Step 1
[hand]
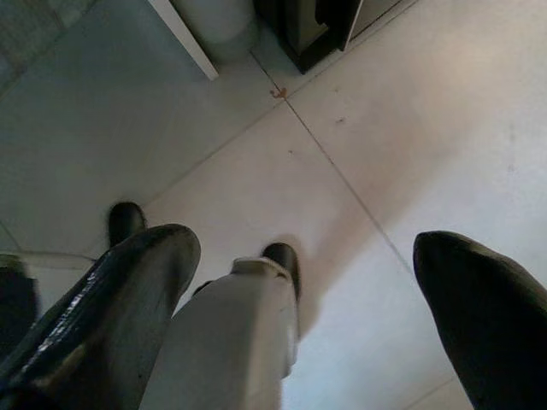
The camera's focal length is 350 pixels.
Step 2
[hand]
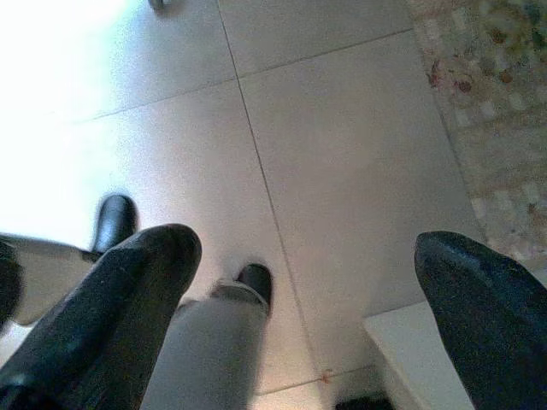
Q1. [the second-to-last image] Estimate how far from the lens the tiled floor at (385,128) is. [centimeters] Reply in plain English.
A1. Relative to the camera, the tiled floor at (385,128) sits at a depth of 60.7 centimetres.

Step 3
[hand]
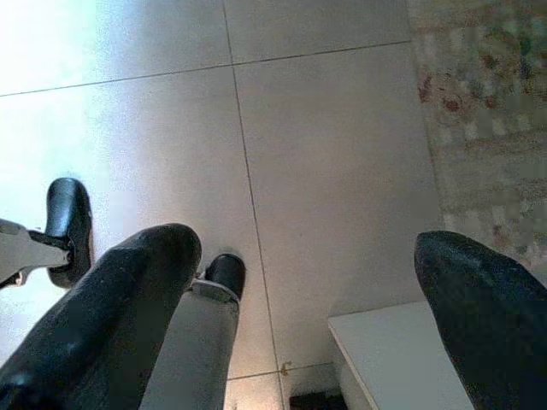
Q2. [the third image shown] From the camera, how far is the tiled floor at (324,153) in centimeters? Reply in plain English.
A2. The estimated depth of the tiled floor at (324,153) from the camera is 63.4 centimetres.

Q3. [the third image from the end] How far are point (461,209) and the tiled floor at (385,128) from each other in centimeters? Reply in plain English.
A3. The distance separating point (461,209) and the tiled floor at (385,128) is roughly 20.0 centimetres.

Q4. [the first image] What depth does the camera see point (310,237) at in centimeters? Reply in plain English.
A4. From where the picture was taken, point (310,237) is about 62.1 centimetres away.

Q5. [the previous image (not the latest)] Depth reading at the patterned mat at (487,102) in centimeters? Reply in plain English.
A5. In camera coordinates, the patterned mat at (487,102) has a depth of 62.6 centimetres.

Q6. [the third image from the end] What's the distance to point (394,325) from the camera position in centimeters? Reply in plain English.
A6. The camera sees point (394,325) at a depth of 62.4 centimetres.

